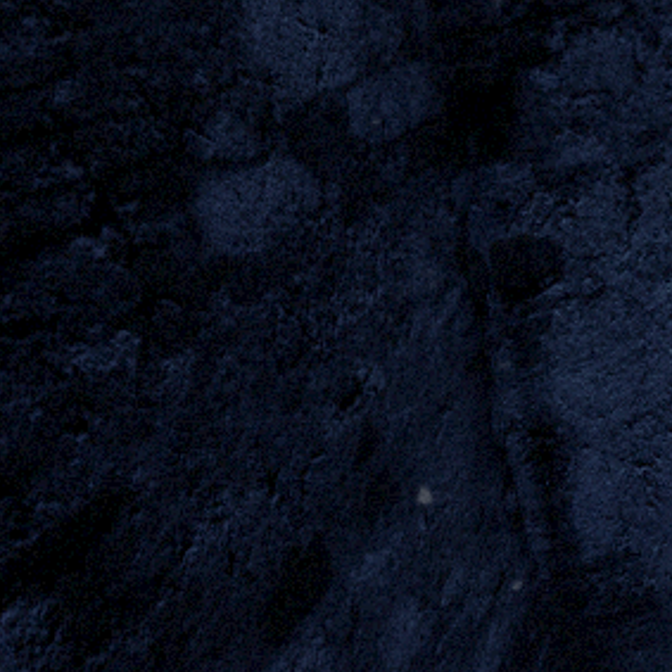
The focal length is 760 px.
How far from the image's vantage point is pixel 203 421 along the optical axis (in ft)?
4.17

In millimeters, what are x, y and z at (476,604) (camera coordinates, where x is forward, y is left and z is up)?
(2089, -393, -720)

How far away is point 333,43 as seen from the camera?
1488 mm

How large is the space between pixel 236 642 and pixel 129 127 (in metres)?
0.85

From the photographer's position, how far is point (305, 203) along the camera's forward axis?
1.44m

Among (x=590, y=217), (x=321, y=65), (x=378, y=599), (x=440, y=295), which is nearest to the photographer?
(x=321, y=65)

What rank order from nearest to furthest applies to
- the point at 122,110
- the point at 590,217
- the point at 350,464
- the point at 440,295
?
the point at 122,110, the point at 350,464, the point at 440,295, the point at 590,217

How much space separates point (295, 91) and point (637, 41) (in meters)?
1.04

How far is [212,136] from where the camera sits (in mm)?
1254

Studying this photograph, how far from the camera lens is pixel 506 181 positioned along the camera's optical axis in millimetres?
1986

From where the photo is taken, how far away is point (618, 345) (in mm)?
2166

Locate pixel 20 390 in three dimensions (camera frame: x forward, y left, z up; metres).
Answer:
(1.03, 0.37, -0.06)

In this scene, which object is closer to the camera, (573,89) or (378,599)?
(378,599)

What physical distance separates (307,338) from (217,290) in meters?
0.24

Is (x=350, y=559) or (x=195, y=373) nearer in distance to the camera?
(x=195, y=373)

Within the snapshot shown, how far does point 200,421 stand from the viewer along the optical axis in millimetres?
1266

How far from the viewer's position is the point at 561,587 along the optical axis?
2457 mm

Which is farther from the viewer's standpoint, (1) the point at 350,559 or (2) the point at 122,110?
(1) the point at 350,559

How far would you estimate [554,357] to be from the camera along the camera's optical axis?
2.17 metres

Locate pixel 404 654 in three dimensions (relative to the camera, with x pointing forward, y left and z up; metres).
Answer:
(1.81, -0.17, -0.72)

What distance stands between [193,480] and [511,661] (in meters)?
1.45

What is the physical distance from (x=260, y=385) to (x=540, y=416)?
1154mm

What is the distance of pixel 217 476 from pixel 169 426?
13 centimetres
